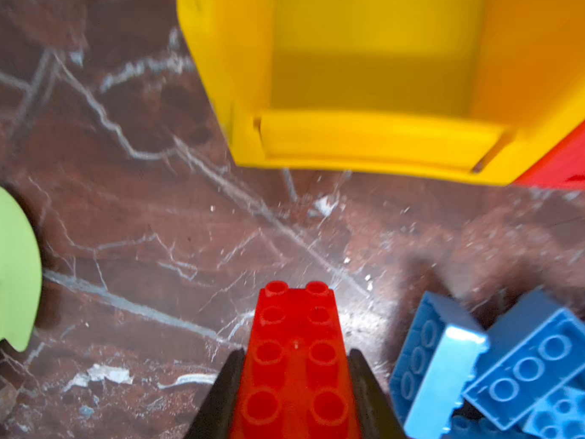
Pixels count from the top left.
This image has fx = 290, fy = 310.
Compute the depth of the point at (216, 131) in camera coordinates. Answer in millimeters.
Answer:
157 mm
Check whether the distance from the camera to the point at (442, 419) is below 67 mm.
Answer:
no
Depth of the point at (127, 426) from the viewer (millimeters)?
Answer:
213 mm
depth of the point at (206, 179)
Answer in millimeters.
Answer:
164 mm
